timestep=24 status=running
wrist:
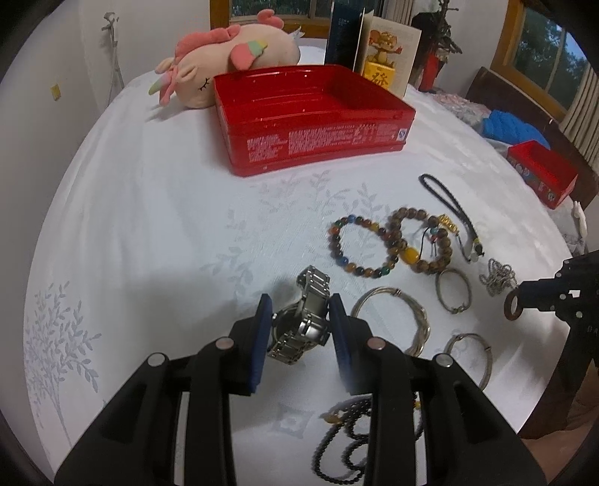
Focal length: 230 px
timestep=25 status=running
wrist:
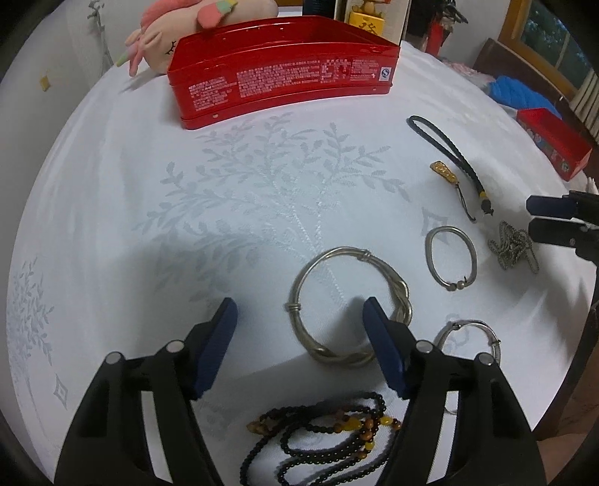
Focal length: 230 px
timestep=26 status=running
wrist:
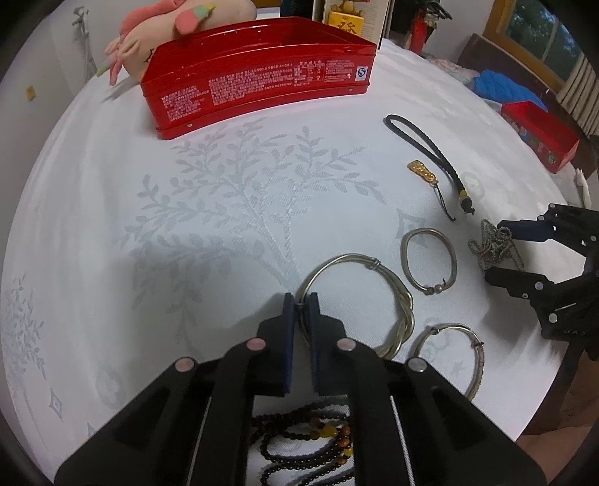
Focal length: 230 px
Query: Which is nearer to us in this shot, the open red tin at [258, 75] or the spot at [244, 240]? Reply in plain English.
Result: I'd say the spot at [244, 240].
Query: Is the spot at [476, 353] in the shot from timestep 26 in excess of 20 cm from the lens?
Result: No.
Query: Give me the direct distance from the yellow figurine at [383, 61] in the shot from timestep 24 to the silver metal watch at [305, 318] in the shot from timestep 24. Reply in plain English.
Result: Just about 53.3 cm.
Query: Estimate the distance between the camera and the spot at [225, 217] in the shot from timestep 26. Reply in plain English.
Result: I'd say 14.5 cm.
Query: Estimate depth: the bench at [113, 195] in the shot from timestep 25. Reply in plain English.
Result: Roughly 15.6 cm.
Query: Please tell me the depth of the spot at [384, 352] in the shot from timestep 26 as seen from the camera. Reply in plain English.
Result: Around 11.2 cm.
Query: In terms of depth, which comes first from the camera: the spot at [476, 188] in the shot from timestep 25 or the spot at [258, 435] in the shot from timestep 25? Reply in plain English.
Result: Pretty sure it's the spot at [258, 435] in the shot from timestep 25.
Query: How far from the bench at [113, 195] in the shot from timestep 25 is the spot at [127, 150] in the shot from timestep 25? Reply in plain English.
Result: Looks like 6.2 cm.
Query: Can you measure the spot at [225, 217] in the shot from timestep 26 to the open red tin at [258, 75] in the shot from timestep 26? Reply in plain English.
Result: Best guess: 14.0 cm.
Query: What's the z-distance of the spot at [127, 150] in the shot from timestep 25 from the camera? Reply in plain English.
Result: Approximately 18.1 cm.
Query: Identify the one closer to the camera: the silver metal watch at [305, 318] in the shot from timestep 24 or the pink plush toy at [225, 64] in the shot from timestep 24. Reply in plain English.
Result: The silver metal watch, I think.
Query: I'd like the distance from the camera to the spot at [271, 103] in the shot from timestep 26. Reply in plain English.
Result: It's 20.0 cm away.
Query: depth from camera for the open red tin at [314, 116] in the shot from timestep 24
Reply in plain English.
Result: I'd estimate 20.8 cm.
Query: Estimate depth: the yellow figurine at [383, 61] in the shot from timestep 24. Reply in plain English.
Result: 35.3 cm from the camera.
